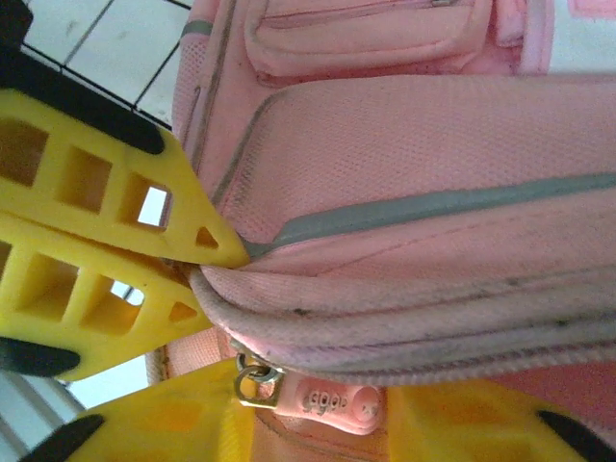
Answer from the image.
How far away does the spot at pixel (81, 177) sit from the point where this was shot?
7.3 cm
How far away does the spot at pixel (340, 350) sit from the point where this was shot?
7.0 cm
How far away does the spot at pixel (133, 157) sit from the point where this was shot?
7.4 cm
